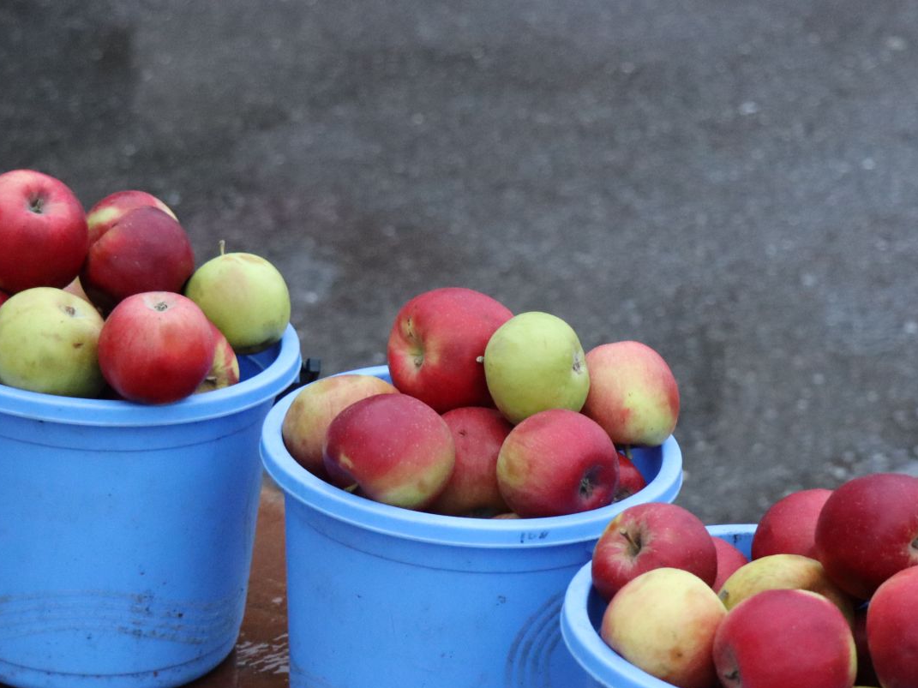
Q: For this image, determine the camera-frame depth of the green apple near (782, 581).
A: 1.40 metres.
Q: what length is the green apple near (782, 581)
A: 0.07 metres.
